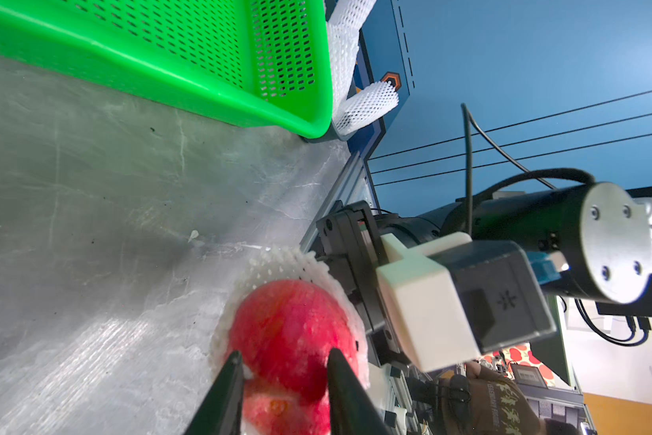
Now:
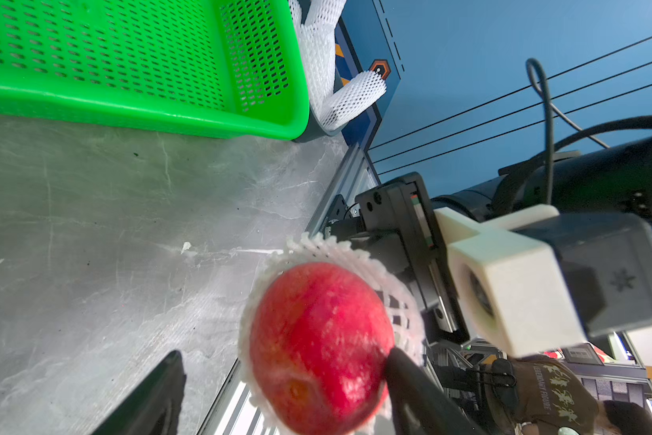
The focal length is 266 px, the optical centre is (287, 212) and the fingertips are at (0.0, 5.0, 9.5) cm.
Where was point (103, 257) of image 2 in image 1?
[109, 236]
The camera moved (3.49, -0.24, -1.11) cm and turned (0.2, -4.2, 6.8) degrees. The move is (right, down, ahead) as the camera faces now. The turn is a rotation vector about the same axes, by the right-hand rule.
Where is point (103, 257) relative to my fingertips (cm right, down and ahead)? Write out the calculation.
Match in image 1: (109, 236)
Lens distortion: small
Corrected for the turn = (109, 236) rotated by (-0.2, 4.2, -6.8) degrees = (140, 255)
Disparity in x = 140 - 103 = 37 px
Pixels from centre = 140 - 287 = -147 px
Depth = (focal length * move right - pixels from centre * move ahead) / disparity = (266 * 3.49 - (-147) * (-1.11)) / 37 = (928.34 - 163.17) / 37 = 765.17 / 37 = 20.7 cm
Right of the camera ~ -14.3 cm
Down from the camera ~ 3.2 cm
From the fingertips = (right, down, depth) - fingertips = (-14.3, 3.2, 20.7) - (0.0, 5.0, 9.5) = (-14.3, -1.8, 11.2) cm
Is that point where the fingertips would close? no
